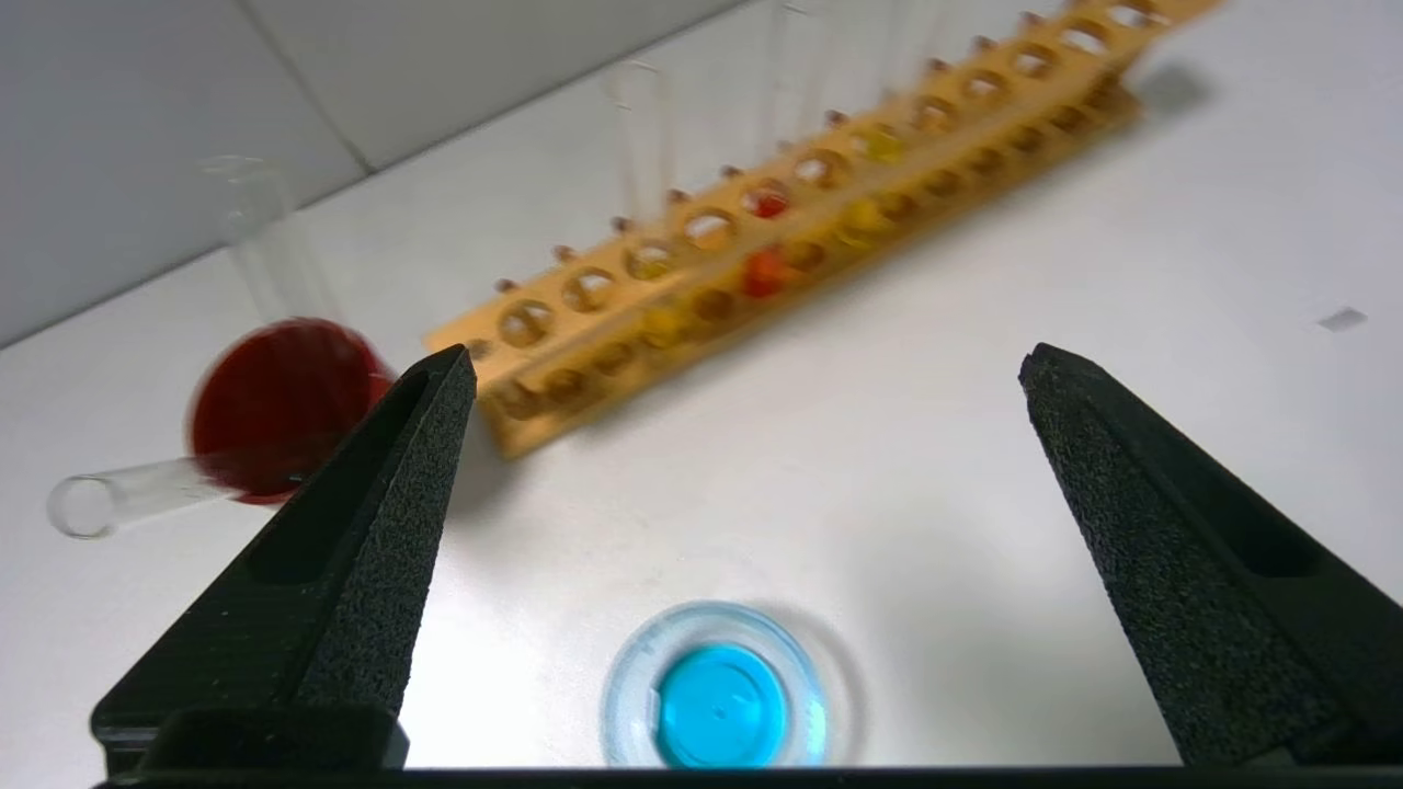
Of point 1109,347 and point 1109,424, point 1109,424 is higher.
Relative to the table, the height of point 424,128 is 1.8cm.
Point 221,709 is 28.3cm above the table.
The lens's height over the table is 34.7cm.
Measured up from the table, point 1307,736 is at 27.1cm.
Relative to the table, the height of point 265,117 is 6.9cm.
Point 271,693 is 28.2cm above the table.
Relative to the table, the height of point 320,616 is 27.7cm.
